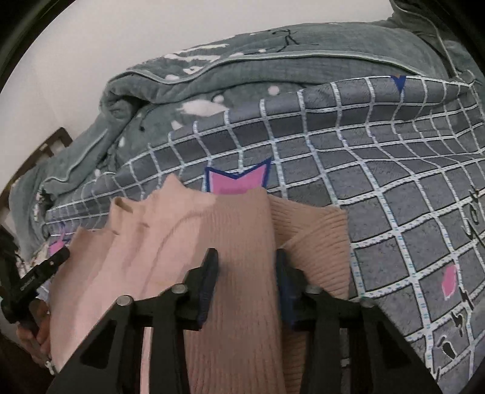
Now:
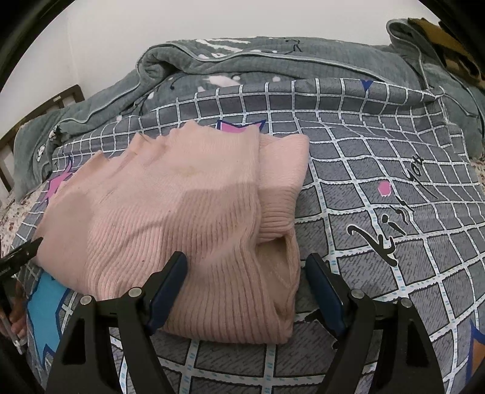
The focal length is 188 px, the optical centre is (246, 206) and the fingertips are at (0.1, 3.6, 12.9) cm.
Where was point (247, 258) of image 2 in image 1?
out of view
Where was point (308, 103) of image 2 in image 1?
[326, 120]
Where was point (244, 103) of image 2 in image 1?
[237, 137]
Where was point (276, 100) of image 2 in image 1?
[280, 124]
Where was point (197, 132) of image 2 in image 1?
[179, 200]
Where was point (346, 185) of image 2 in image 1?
[402, 291]
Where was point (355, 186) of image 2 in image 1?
[414, 288]
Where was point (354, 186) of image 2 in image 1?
[412, 288]
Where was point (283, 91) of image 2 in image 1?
[288, 111]
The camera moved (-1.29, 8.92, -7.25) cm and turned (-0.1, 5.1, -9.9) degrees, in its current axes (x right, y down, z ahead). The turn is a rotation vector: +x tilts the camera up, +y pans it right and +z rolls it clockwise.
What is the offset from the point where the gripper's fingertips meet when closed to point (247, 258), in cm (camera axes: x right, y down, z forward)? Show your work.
In image 1: out of view, so can't triangulate
Estimated depth ~ 10.1 cm
Right of the camera = (x - centre x) * depth / focal length = (247 - 246) * 10.1 / 188 = 0.1 cm
Down from the camera = (y - centre y) * depth / focal length = (258 - 206) * 10.1 / 188 = 2.8 cm
From the fingertips = (right, down, depth) - fingertips = (0.1, 2.8, 10.1) - (0.1, 3.6, 12.9) = (0.0, -0.8, -2.8) cm
Is that point where the fingertips would close? maybe
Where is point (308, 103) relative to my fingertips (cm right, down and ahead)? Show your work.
In image 1: (326, 120)
Lens distortion: too large to triangulate
Estimated depth ~ 26.5 cm
Right of the camera ~ 10.3 cm
Down from the camera ~ -17.2 cm
From the fingertips = (right, down, depth) - fingertips = (10.3, -17.2, 26.5) - (0.1, 3.6, 12.9) = (10.2, -20.8, 13.6) cm
Is that point where the fingertips would close? no
